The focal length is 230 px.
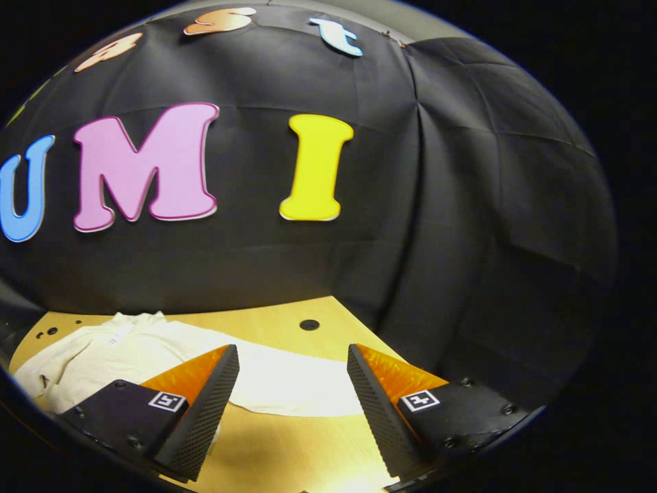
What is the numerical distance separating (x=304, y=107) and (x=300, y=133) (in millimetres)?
95

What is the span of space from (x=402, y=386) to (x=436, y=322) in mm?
734

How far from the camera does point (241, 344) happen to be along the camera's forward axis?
0.417 meters

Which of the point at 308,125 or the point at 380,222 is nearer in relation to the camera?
the point at 308,125

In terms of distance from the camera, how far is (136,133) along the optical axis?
0.281 m

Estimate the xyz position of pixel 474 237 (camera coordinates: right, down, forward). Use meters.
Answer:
(0.478, -0.036, 0.597)

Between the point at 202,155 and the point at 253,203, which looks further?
the point at 253,203

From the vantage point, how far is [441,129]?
62.8 cm

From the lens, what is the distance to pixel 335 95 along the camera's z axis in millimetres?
505

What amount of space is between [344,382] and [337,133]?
683 millimetres

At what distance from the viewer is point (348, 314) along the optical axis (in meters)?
0.609

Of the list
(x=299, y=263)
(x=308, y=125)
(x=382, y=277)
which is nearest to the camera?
(x=308, y=125)

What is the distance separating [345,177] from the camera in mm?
604

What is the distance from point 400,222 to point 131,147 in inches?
34.00

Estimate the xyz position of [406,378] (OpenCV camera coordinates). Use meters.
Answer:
(0.043, 0.074, 0.087)

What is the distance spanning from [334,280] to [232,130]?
574 millimetres

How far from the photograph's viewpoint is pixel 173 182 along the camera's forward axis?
37.4 cm

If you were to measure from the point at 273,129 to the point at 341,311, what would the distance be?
59.3cm

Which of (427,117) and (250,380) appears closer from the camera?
(250,380)

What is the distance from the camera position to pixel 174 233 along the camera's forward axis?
0.409 metres

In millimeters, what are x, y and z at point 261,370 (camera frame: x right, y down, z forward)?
(-123, 278, 355)

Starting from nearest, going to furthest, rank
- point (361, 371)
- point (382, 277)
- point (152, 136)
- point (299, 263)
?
point (361, 371), point (152, 136), point (299, 263), point (382, 277)

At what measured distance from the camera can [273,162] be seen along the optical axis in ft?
1.594
